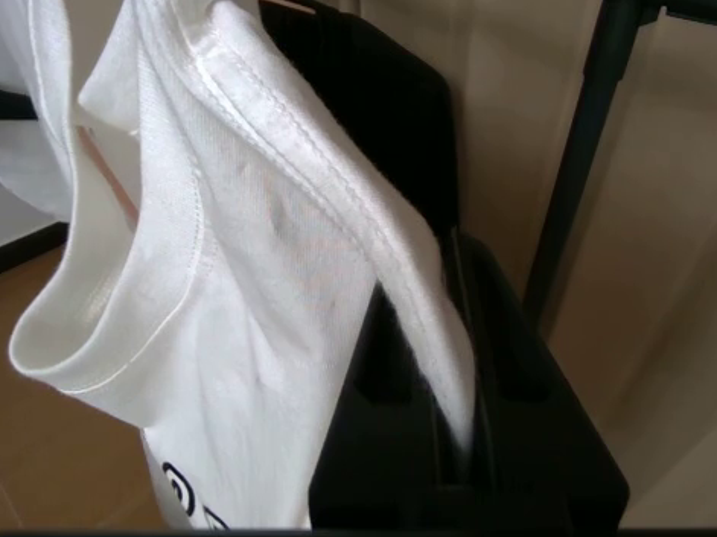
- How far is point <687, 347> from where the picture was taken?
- 578 mm
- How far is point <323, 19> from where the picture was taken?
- 503 mm
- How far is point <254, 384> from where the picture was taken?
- 195 mm
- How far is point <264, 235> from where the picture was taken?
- 147 mm
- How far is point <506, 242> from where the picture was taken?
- 717 mm
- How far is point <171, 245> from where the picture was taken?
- 208 mm
